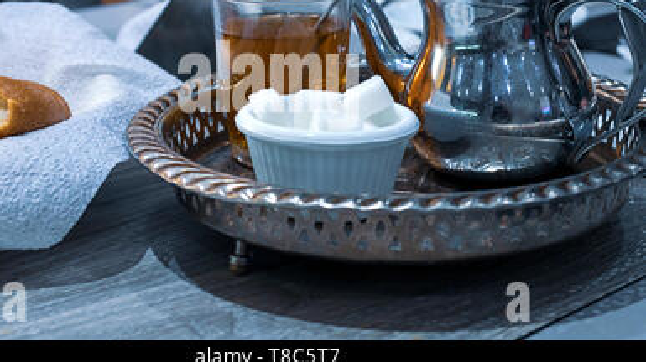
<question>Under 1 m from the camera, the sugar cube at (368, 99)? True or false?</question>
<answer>true</answer>
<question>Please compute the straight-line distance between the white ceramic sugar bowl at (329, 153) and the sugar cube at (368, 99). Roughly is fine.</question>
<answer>0.03 m</answer>
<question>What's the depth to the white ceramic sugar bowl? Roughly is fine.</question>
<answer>0.60 m</answer>
